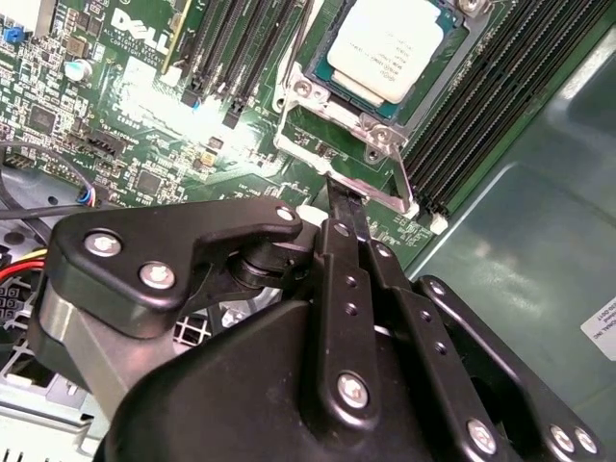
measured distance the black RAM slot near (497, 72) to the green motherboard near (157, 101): 16.9 cm
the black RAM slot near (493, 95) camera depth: 19.1 cm
